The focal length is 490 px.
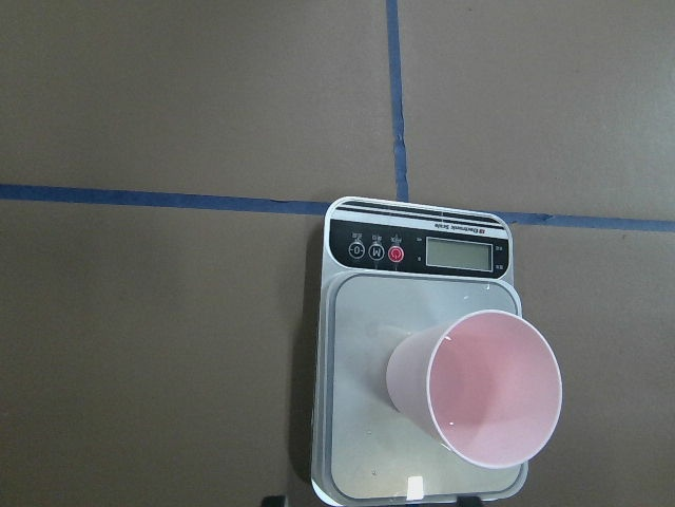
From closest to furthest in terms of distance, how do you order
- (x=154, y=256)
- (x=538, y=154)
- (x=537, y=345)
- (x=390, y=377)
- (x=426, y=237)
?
(x=537, y=345)
(x=390, y=377)
(x=154, y=256)
(x=426, y=237)
(x=538, y=154)

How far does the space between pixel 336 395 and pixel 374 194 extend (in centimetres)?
15.4

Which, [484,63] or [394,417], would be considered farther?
[484,63]

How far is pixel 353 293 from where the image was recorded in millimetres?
325

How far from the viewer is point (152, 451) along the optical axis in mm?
311

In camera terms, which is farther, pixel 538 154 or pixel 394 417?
pixel 538 154

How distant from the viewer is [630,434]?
15.88 inches

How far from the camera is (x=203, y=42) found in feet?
1.19

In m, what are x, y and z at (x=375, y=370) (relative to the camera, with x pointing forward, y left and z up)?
(0.321, -0.025, -0.074)

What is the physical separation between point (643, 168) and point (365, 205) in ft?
0.93

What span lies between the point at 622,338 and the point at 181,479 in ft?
1.19

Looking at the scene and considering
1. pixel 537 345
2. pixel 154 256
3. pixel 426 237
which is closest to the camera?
pixel 537 345

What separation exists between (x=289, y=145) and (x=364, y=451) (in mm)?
220

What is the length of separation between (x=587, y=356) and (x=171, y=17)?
41.9cm

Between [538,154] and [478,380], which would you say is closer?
[478,380]

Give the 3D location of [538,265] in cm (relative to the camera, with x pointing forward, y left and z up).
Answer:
(40.6, -16.6, -0.8)

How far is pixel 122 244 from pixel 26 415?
0.12 meters

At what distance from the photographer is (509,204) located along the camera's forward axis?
0.41 m

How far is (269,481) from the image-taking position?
12.83 inches

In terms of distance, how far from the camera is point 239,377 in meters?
0.33

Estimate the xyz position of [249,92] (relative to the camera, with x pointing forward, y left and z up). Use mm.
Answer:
(364, 66, 122)

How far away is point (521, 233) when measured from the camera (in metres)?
0.41

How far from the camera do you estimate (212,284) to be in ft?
1.10
